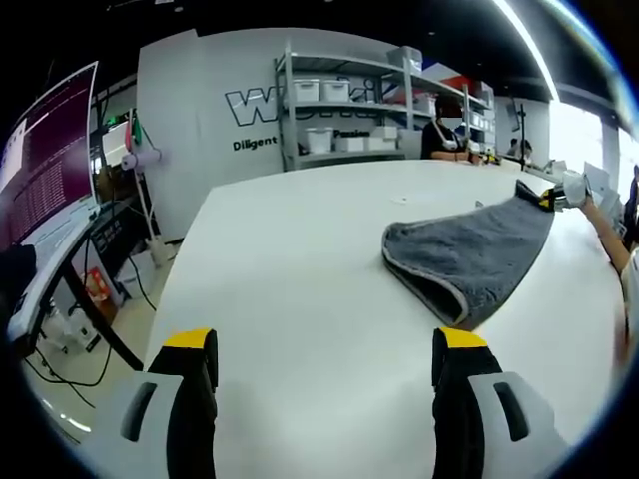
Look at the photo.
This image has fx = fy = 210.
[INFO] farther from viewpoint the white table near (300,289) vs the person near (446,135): The person.
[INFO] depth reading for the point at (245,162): 225 centimeters.
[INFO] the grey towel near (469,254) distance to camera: 22 centimeters.
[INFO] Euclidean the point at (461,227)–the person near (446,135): 156 centimeters.
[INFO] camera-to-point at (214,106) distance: 180 centimeters.
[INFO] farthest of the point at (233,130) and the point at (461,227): The point at (233,130).
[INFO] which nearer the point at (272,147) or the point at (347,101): The point at (347,101).
